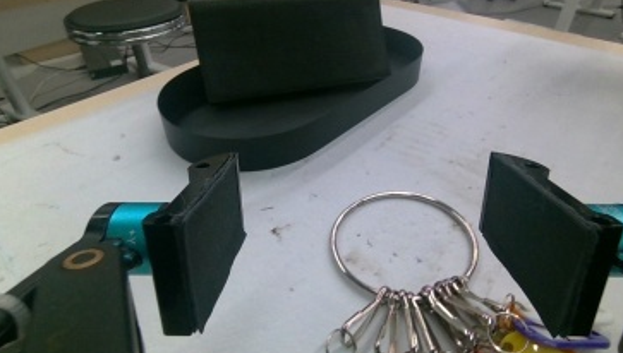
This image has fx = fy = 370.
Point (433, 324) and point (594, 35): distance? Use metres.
The 3D distance between point (433, 324) and point (594, 35) comes to 2.889 meters.
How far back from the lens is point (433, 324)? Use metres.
Point (433, 324) appears at a camera distance of 0.177 meters.
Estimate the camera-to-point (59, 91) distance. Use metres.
Point (59, 91) lies at roughly 1.791 meters from the camera.
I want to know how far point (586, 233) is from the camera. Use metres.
Point (586, 233) is at a depth of 0.066 meters.
